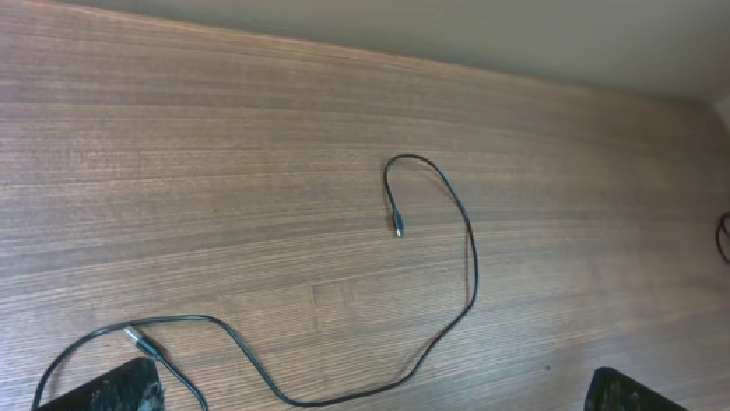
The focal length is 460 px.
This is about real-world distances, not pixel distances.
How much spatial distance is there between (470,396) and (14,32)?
0.507 meters

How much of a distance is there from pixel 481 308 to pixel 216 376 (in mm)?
266

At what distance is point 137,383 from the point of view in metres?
0.086

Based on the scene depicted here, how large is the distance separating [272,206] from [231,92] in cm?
12.4

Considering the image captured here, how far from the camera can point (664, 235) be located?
0.661 m

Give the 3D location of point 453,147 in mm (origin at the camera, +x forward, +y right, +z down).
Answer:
(548, 107, -70)

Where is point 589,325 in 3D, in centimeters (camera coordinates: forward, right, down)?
(51.8, 26.4, 14.1)

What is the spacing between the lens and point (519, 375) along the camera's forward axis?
447mm

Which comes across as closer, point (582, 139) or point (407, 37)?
point (407, 37)

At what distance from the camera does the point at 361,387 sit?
0.378 meters

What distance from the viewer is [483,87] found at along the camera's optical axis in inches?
24.54

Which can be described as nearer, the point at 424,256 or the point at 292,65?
the point at 424,256

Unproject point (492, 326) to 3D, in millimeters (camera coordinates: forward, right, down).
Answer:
(460, 132, 125)

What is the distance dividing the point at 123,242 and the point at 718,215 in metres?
0.890

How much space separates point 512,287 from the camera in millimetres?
493

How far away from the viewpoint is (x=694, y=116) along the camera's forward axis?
34.50 inches

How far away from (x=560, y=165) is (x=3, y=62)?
61.6cm

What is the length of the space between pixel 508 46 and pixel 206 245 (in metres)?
0.486

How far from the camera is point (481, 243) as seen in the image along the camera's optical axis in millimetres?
502

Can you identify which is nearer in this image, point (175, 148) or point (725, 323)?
point (175, 148)

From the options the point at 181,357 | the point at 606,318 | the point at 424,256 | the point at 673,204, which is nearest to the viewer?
the point at 181,357

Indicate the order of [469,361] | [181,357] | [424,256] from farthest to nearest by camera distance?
[424,256]
[469,361]
[181,357]

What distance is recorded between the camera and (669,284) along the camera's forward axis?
2.017ft
